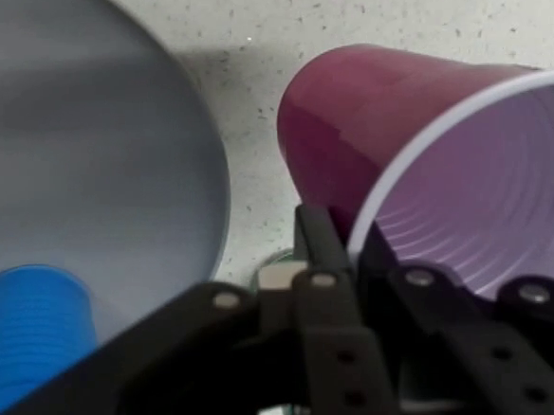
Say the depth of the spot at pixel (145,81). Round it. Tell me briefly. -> Depth: 31 cm.
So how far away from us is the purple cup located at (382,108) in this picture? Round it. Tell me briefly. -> The camera is 18 cm from the purple cup located at (382,108).
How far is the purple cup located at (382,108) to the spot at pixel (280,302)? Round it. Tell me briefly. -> It comes to 7 cm.
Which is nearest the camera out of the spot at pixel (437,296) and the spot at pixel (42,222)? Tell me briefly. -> The spot at pixel (437,296), it seems.
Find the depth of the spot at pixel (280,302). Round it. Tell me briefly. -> Roughly 13 cm from the viewpoint.
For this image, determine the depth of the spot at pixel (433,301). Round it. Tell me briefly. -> Close to 13 cm.
